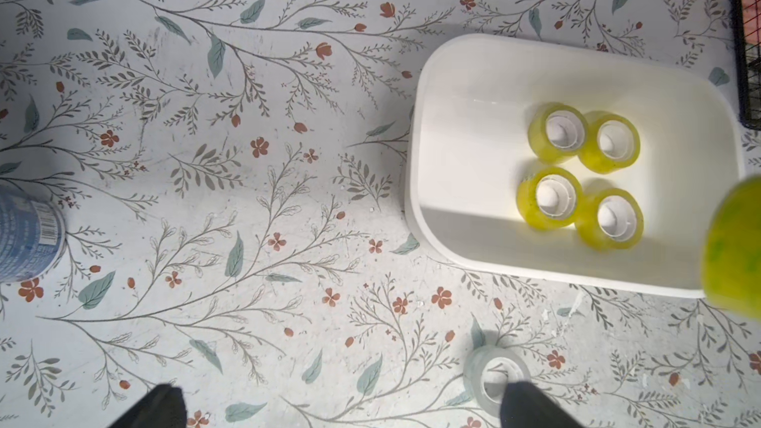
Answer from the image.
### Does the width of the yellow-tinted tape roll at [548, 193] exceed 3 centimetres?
yes

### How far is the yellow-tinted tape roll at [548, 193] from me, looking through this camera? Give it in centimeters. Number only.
30.4

